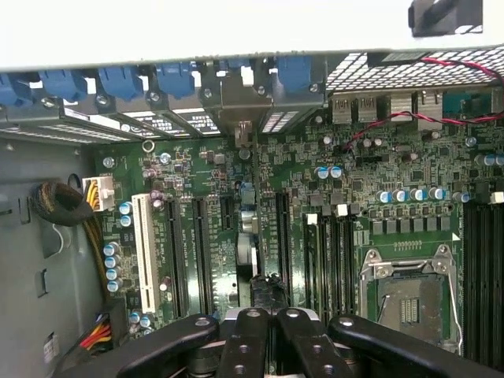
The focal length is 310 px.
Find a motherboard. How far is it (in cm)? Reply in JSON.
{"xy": [356, 228], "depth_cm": 23.4}
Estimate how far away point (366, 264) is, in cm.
23.6
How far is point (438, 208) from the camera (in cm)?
23.4
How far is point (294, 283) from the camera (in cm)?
23.6
